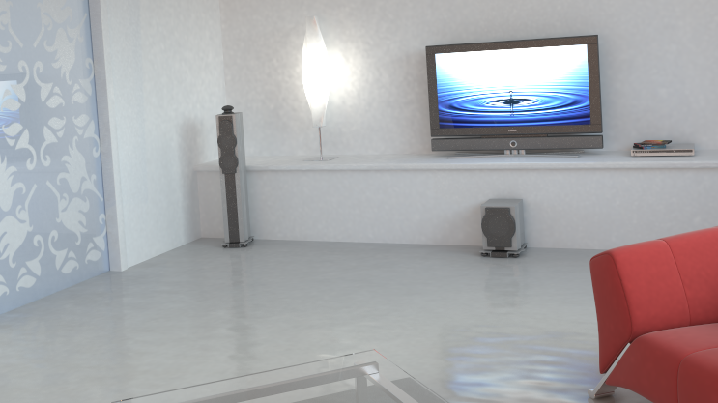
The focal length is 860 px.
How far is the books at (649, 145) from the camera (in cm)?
642.3
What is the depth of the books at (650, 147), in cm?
642.1
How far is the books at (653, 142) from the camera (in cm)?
639.7
